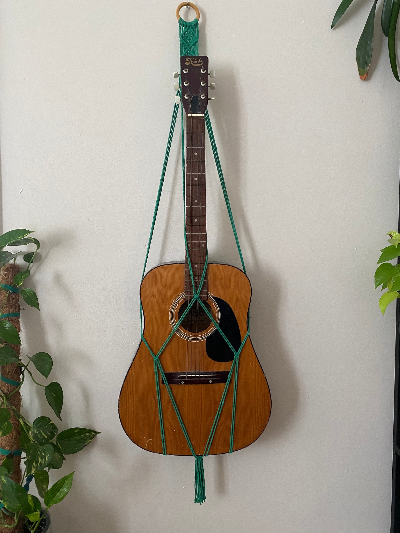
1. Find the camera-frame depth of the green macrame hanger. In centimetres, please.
120 centimetres
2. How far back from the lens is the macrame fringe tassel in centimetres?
125 centimetres
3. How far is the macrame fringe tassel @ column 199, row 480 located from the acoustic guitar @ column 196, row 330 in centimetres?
41 centimetres
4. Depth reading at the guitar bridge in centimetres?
120 centimetres
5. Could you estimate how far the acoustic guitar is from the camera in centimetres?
120 centimetres
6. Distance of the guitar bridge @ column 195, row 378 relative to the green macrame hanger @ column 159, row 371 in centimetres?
9 centimetres
